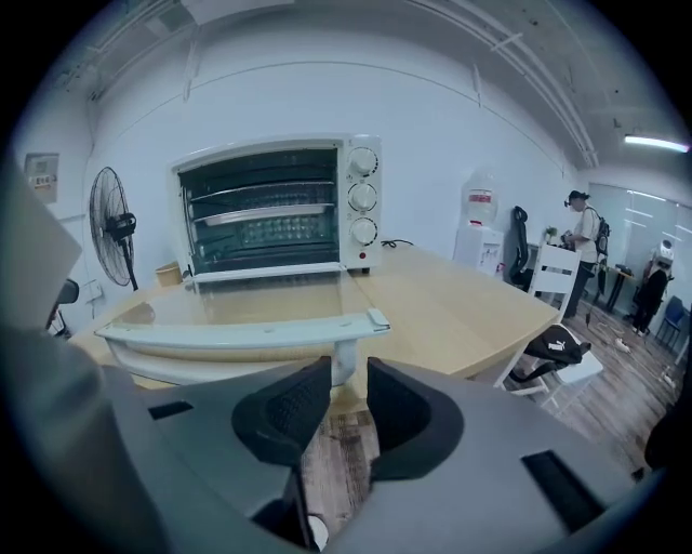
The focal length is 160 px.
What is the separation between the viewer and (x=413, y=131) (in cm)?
94.8

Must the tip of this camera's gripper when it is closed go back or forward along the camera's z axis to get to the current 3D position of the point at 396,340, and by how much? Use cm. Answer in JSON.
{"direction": "forward", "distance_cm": 6.1}

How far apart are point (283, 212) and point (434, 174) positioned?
1.324 m

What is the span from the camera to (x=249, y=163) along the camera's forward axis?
0.251m

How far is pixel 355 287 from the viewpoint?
0.976 feet

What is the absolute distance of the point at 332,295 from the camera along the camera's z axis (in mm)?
266

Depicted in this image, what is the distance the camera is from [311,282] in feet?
1.038

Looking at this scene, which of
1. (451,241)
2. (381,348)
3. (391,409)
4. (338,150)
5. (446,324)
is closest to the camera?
(391,409)

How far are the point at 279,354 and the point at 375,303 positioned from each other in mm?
150

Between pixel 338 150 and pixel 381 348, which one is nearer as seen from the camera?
pixel 381 348

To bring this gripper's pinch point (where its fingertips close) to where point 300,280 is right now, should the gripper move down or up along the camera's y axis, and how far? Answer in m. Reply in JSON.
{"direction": "up", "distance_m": 0.046}

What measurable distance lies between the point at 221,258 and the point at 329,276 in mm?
264

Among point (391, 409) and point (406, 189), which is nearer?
point (391, 409)

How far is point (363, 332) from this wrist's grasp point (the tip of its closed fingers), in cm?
2.6

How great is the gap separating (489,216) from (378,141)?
53.40 inches

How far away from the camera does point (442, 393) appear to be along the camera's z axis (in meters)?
0.059

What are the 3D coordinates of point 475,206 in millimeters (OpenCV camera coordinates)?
(1048, -587, 1084)

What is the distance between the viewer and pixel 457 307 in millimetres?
221

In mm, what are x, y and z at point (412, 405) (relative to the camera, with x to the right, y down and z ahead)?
(31, 61, 63)

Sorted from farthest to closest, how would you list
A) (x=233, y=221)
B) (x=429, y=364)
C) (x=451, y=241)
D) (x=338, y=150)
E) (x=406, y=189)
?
(x=451, y=241)
(x=406, y=189)
(x=233, y=221)
(x=338, y=150)
(x=429, y=364)

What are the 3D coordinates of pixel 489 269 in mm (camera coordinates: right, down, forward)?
(1227, -64, 1160)

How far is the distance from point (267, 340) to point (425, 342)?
0.153 meters

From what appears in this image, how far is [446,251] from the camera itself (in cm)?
134.9

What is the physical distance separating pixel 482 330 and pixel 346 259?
0.815 ft

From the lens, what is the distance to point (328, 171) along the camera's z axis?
0.284m

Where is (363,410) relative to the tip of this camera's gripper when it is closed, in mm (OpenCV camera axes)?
(20, 52, 1)
